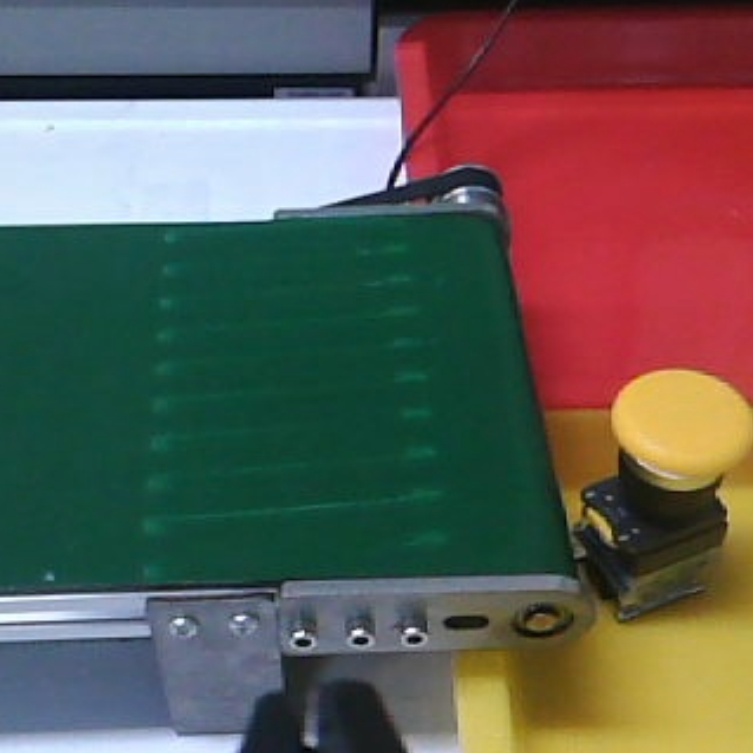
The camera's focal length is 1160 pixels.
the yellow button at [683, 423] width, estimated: 3.6 centimetres
